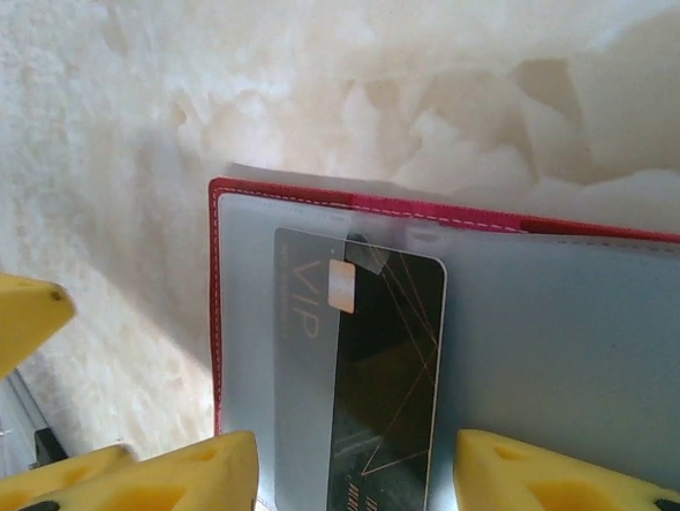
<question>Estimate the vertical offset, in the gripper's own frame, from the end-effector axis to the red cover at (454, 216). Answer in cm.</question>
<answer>Shift 4.4cm up.</answer>
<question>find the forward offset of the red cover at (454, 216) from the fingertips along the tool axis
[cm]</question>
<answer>Around 2.1cm forward.</answer>
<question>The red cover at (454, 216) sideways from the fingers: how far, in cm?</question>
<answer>Just about 2.0cm to the right.</answer>
